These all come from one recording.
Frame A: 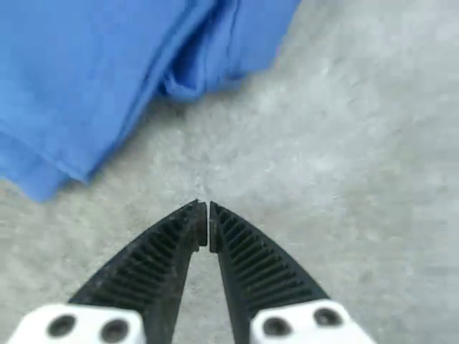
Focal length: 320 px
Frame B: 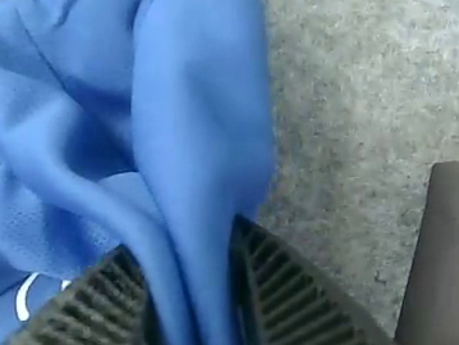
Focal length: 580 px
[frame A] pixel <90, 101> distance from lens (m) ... 0.130
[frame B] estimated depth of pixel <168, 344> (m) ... 0.115
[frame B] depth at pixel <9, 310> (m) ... 0.153
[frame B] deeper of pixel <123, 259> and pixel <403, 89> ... pixel <403, 89>
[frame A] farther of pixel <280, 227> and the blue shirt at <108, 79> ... pixel <280, 227>
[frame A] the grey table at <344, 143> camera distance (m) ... 0.146
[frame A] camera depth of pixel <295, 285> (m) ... 0.088
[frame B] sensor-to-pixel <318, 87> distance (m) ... 0.165
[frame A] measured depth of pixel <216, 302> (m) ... 0.168
